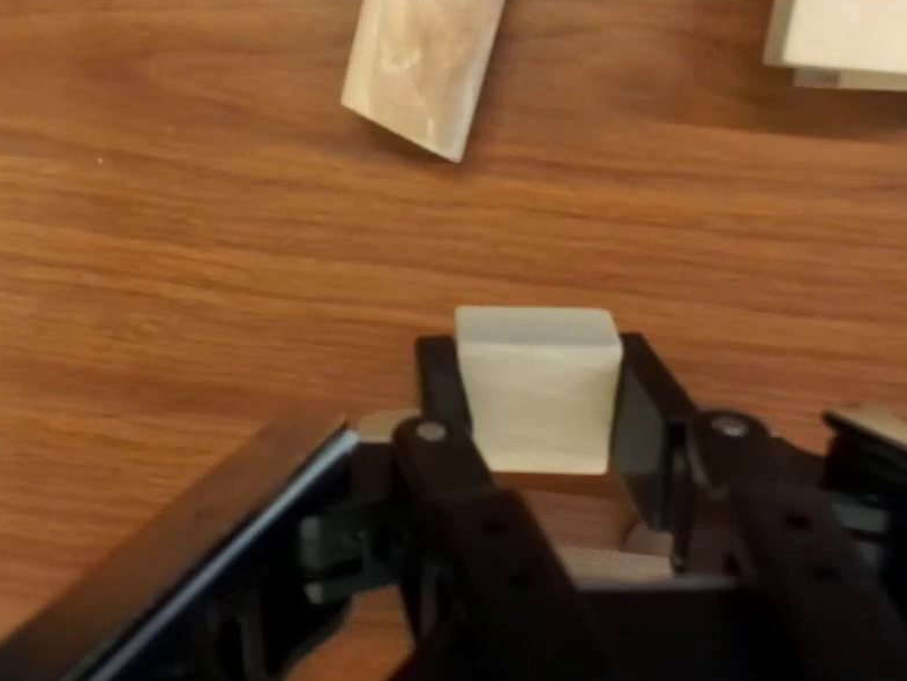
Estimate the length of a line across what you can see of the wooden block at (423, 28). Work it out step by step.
Physical span ≈ 3.1 cm
Edges: (361, 11), (490, 46)
Apparent span = sqrt((490 - 361)^2 + (46 - 11)^2) = 134 px
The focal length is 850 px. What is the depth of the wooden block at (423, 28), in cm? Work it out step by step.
Distance from the camera = focal length * physical span / apparent span = 850 * 3.1 / 134 = 19.7 cm
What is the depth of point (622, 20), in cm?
21.3
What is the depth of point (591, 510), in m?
0.24
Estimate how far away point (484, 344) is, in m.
0.16
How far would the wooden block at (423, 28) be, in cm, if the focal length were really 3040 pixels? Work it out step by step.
Distance from the camera = focal length * physical span / apparent span = 3040 * 3.1 / 134 = 70.3 cm
